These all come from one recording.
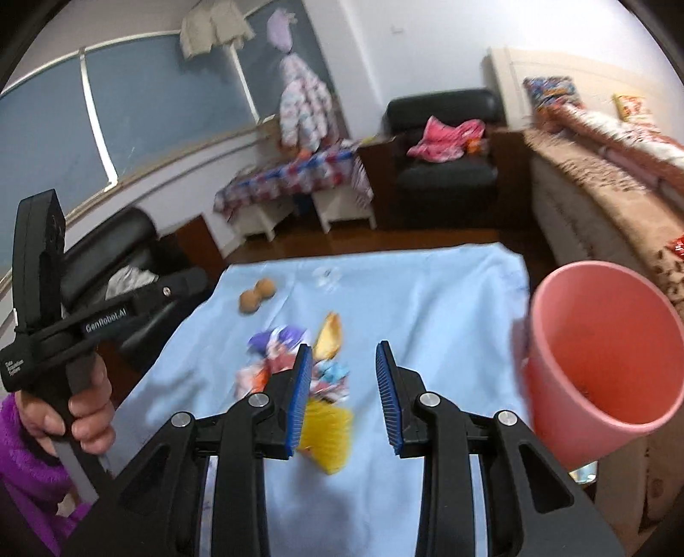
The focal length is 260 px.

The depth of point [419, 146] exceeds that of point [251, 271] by ninety-three centimetres.
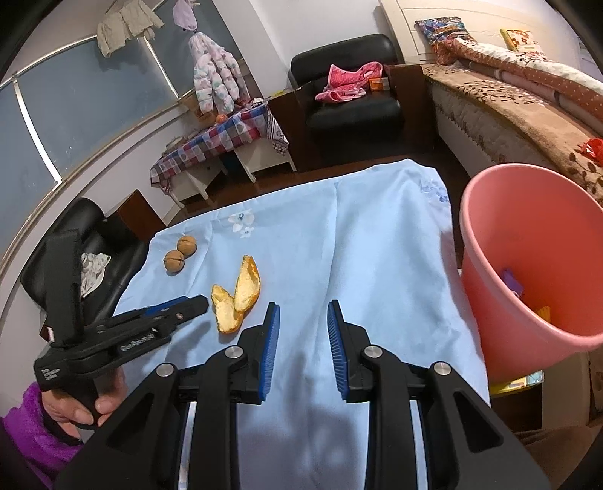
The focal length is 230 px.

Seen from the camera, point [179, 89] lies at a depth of one hundred eighty-one centimetres.
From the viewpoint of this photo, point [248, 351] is eight centimetres away.
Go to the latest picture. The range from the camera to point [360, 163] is one hundred thirty-one centimetres.
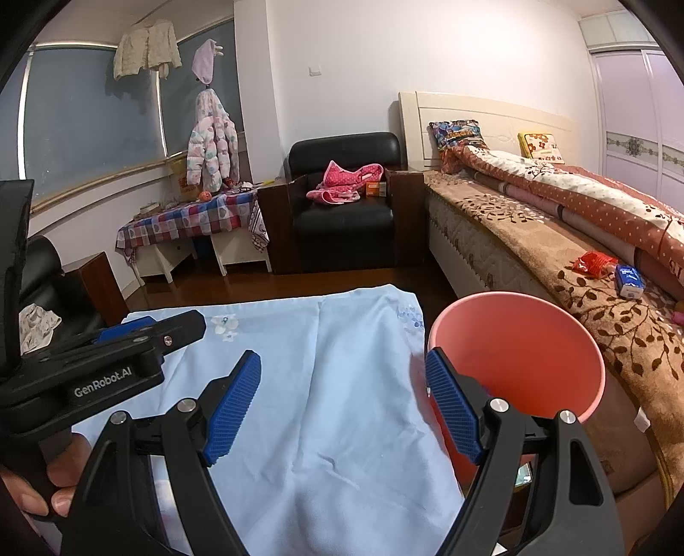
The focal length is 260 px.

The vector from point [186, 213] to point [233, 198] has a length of thirty-six centimetres.
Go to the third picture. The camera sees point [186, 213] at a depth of one hundred forty-two centimetres.
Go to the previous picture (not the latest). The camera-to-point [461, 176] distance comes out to ninety-one centimetres.
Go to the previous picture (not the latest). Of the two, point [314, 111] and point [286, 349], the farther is point [314, 111].
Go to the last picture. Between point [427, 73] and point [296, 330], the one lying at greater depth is point [427, 73].
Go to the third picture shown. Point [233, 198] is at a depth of one hundred thirty-nine centimetres.
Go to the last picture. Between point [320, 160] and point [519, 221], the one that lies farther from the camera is point [320, 160].
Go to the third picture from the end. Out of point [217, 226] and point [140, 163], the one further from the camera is point [217, 226].
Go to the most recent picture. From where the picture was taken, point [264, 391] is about twenty-seven centimetres away.
